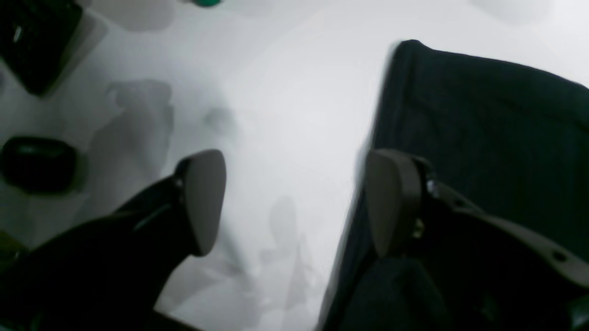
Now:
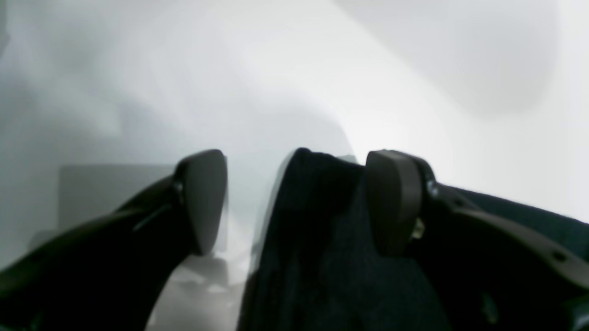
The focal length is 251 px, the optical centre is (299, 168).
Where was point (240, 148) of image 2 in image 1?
[384, 46]
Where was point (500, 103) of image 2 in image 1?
[536, 19]
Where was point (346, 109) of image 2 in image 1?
[440, 26]
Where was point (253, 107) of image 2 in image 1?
[392, 28]
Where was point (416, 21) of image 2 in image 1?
out of view
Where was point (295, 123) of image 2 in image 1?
[412, 34]
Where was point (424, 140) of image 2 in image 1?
[486, 39]
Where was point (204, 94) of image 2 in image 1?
[368, 24]
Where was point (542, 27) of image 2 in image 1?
out of view
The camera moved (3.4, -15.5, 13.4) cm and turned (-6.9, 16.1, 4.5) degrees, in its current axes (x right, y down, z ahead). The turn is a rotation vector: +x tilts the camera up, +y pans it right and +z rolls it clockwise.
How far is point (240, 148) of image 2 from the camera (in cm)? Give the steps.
Same point in image 1: (384, 46)
Lens distortion: small
Without the rotation = (384, 46) rotated by (6.9, -16.1, -4.5) degrees = (303, 10)
Shift in y = 10 - 148 = -138 px
Pixels from centre = 10 - 168 = -158 px
Depth = (focal length * move down - pixels from centre * move ahead) / shift = (251 * (-15.5) - (-158) * 13.4) / (-138) = (-3890.5 - (-2117.2)) / (-138) = -1773.3 / (-138) = 12.8 cm
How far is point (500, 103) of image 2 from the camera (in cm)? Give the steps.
Same point in image 1: (536, 19)
Lens distortion: too large to triangulate
Depth by eye: about 13.6 cm
